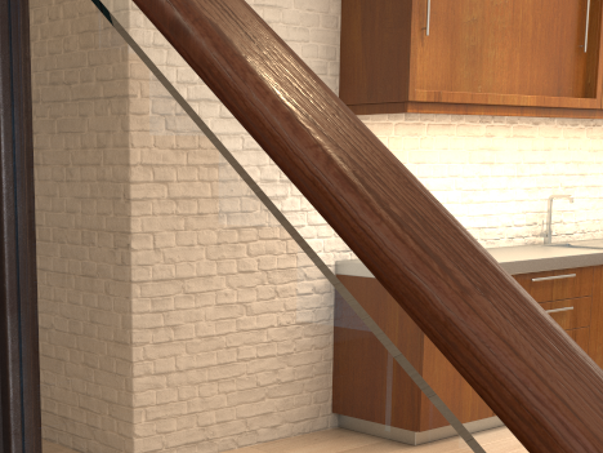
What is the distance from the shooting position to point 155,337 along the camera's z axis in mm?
1171

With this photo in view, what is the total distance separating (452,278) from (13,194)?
0.68m

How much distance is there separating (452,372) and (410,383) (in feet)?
16.2

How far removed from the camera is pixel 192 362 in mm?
1129

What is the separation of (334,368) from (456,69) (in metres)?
5.07

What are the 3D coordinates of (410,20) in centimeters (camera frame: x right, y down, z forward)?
(50, -96, 562)

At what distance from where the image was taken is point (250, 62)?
3.33 feet

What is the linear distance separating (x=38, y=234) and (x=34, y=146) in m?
0.10

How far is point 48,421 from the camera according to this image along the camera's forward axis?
1332 millimetres

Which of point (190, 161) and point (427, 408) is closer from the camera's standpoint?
point (427, 408)

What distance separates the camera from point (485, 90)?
6.10m

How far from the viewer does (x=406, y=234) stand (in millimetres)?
892

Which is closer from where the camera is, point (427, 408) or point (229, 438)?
point (427, 408)

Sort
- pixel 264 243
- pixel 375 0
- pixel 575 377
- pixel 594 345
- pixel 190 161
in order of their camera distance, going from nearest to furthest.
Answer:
pixel 575 377 → pixel 264 243 → pixel 190 161 → pixel 375 0 → pixel 594 345

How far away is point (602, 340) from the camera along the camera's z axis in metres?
6.75

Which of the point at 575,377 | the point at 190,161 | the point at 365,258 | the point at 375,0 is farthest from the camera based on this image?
the point at 375,0

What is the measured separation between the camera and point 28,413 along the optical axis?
1364 millimetres

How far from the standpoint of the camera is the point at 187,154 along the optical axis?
1.12m

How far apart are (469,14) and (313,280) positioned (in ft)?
16.9

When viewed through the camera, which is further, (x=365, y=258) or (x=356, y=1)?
(x=356, y=1)

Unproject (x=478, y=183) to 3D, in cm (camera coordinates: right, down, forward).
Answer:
(102, -23, 683)

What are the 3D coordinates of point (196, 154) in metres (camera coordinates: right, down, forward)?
(-0.10, -0.07, 1.11)

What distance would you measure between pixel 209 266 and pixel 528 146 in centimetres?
623
